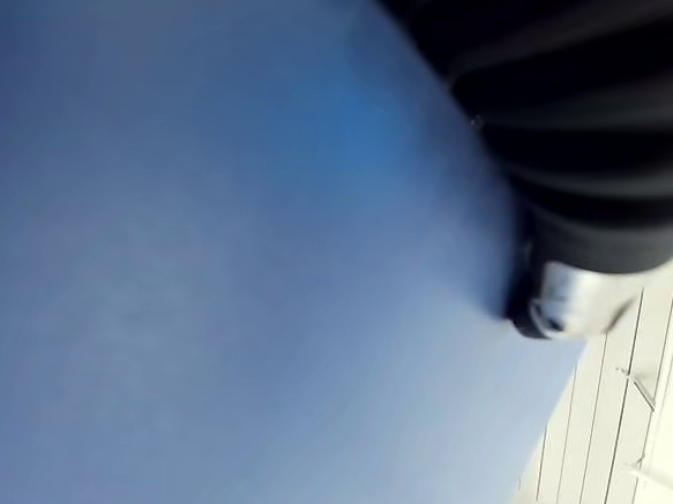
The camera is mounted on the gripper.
[request] Depth reading at point (403, 240)?
1) 2.8 inches 2) 1.9 inches
[reply] 1
[request] Depth reading at point (555, 291)?
1) 2.5 inches 2) 4.8 inches
[reply] 1
[request] Depth reading at point (457, 386)?
1) 5.7 inches 2) 3.6 inches 3) 9.0 inches
[reply] 2
